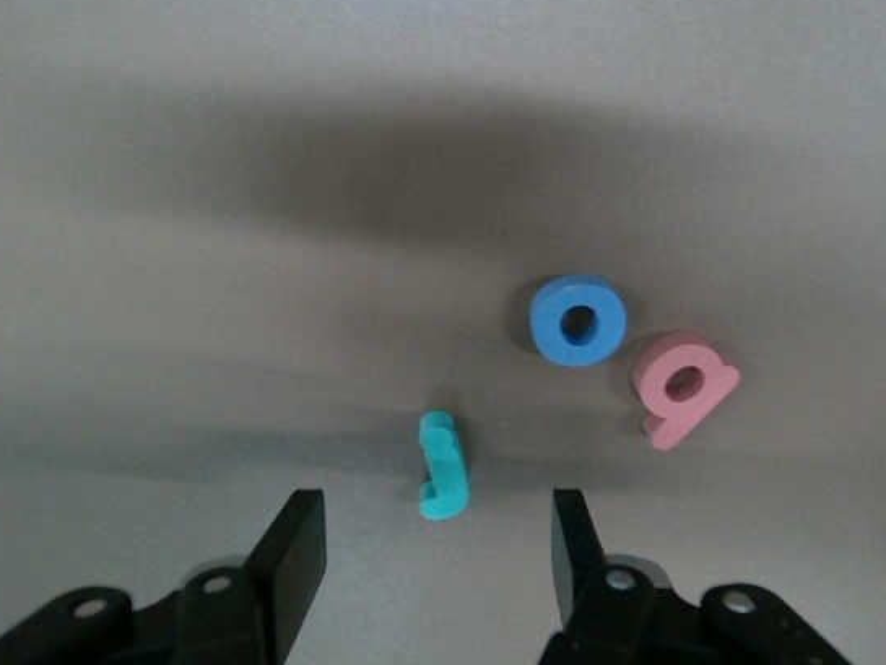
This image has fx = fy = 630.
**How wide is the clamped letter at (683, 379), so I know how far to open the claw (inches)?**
1.0

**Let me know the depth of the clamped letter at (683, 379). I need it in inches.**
7.1

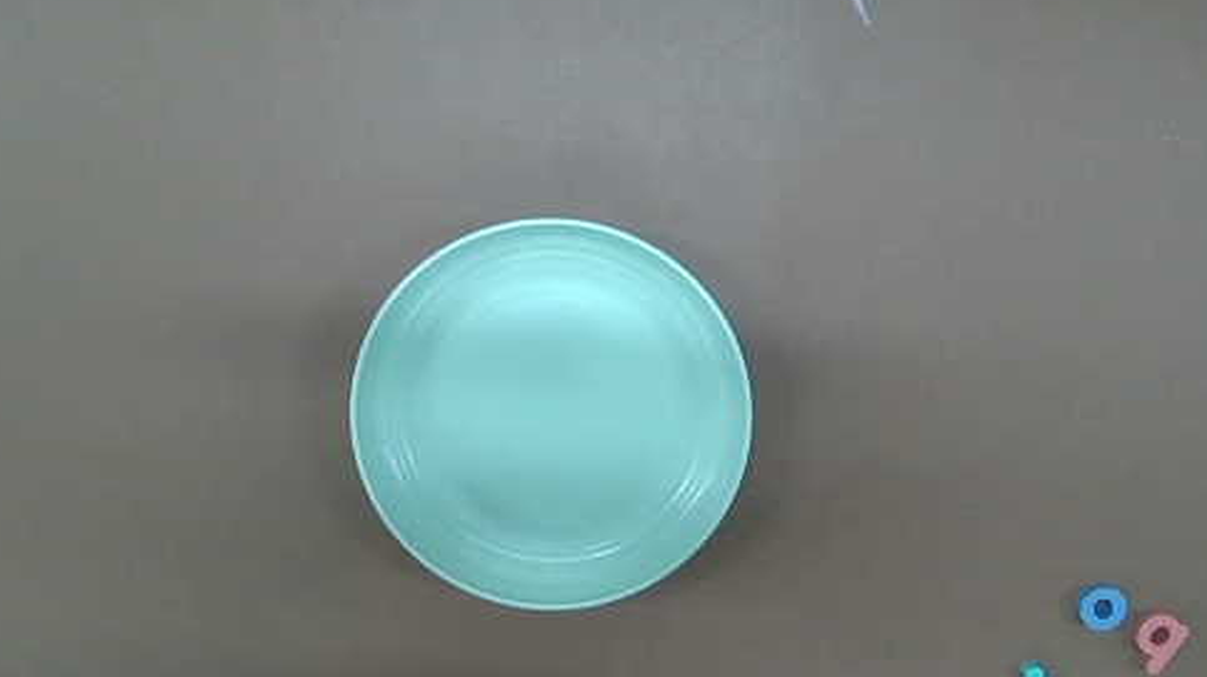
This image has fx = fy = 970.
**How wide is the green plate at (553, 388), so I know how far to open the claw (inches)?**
7.8

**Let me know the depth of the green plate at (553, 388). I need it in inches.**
19.6

